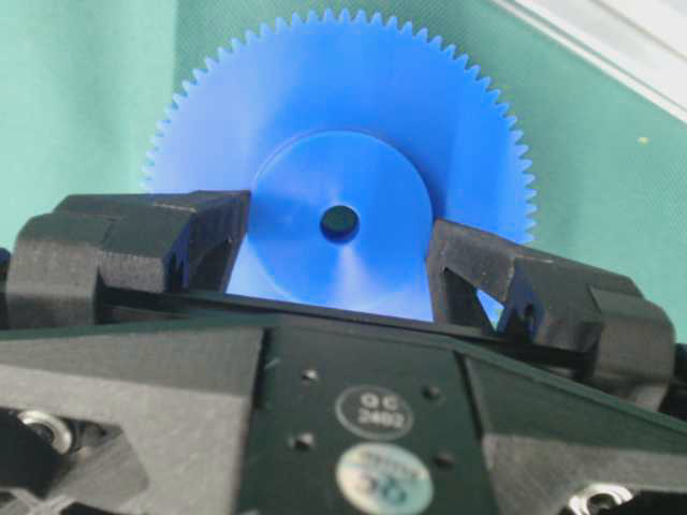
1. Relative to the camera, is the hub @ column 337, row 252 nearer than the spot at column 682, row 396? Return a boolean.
false
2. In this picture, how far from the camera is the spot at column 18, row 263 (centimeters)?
approx. 11.4 centimeters
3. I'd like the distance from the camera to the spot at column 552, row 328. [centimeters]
approx. 12.2 centimeters
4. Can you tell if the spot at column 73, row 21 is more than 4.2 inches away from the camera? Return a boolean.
true
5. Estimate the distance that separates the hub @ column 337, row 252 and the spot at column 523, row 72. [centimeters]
approx. 8.8 centimeters
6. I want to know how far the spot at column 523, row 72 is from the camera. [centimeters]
approx. 21.7 centimeters
